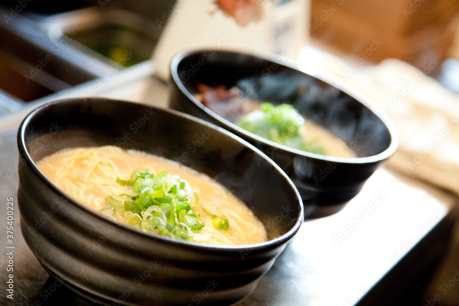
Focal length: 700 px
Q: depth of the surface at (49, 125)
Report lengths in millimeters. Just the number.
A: 494
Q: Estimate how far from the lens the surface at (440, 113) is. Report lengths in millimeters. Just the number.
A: 831
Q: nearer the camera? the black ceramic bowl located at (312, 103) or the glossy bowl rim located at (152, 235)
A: glossy bowl rim
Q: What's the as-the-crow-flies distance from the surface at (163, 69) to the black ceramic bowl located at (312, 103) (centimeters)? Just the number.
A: 17.0
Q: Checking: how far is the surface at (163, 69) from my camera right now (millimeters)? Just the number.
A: 753
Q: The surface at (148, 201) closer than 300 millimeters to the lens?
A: No.
